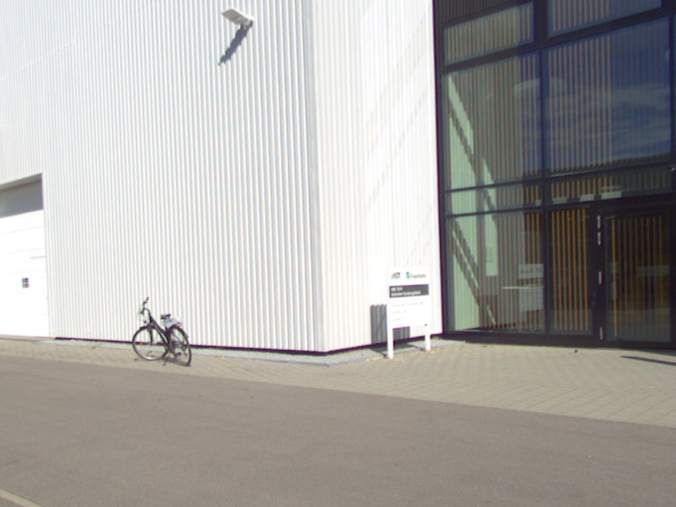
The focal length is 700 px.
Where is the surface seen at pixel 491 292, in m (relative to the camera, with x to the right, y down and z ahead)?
(3.40, 0.88, 16.43)

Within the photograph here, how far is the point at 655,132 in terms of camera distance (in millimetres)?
12542

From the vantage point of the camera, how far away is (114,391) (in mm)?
9655

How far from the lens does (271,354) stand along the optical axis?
1271 centimetres

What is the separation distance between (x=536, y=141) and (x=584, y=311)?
3107 mm

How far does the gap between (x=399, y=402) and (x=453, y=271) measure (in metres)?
7.23

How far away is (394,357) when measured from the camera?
39.1ft

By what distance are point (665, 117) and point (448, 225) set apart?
4329 millimetres

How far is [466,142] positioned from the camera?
48.5 ft

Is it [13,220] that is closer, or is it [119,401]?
[119,401]

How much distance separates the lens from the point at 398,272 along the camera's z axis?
39.8ft

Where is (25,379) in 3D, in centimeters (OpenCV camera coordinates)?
(-523, 205, 1113)

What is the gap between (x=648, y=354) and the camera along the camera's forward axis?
11940 millimetres

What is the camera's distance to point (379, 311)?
13042 mm

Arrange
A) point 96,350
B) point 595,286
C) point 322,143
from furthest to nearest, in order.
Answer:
point 96,350
point 595,286
point 322,143

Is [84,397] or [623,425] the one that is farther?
[84,397]

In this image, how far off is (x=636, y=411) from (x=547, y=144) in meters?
7.26

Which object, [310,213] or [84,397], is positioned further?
[310,213]

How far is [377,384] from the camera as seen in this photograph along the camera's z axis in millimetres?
9314

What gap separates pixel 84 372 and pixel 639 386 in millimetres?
8499

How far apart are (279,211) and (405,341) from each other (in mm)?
3669

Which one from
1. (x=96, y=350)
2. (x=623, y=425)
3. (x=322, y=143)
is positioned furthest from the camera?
(x=96, y=350)

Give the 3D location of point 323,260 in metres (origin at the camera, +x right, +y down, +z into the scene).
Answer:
(-0.26, 0.11, 11.86)
